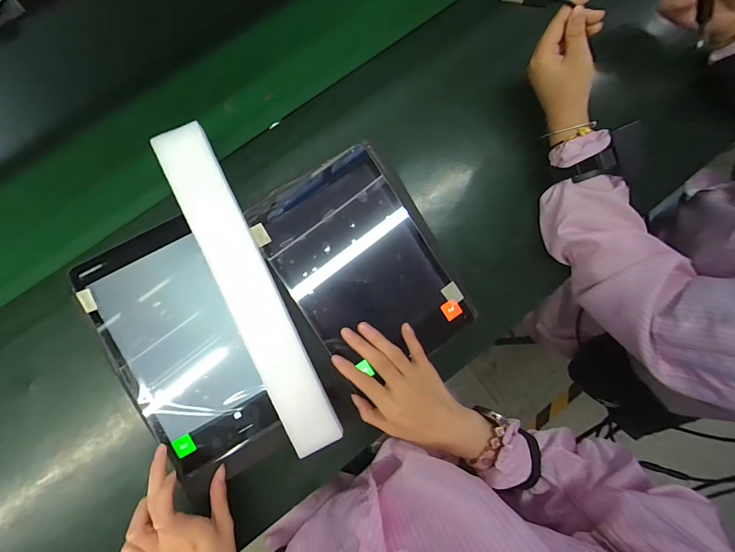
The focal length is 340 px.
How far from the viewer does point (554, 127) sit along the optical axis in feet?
1.34

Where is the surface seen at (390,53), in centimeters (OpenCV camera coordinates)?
(2.9, -28.1, 43.1)

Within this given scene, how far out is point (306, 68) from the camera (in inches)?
17.31

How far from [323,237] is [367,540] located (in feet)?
0.94

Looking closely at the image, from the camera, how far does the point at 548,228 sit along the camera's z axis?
0.44m

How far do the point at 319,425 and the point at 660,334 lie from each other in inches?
13.44

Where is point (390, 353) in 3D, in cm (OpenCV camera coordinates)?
(2.3, 7.8, 34.7)

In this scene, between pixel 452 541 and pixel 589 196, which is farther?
pixel 589 196

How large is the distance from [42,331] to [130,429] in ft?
0.49

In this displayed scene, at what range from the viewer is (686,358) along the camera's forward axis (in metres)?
0.28

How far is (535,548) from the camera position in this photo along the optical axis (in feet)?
0.72

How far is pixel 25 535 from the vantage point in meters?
0.38

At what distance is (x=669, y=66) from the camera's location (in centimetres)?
49.2

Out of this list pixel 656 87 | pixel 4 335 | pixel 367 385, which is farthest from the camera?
pixel 656 87

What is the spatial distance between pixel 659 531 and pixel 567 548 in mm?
57

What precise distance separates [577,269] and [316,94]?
0.40 m

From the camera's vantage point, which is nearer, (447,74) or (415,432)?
(415,432)

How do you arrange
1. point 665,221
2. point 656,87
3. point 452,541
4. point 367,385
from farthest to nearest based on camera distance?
point 665,221
point 656,87
point 367,385
point 452,541

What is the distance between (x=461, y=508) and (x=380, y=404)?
0.11 metres

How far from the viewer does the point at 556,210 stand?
427 millimetres

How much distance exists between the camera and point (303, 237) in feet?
1.29

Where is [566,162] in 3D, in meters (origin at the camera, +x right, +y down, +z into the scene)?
(0.238, -0.136, 0.408)

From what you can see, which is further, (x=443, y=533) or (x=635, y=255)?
(x=635, y=255)
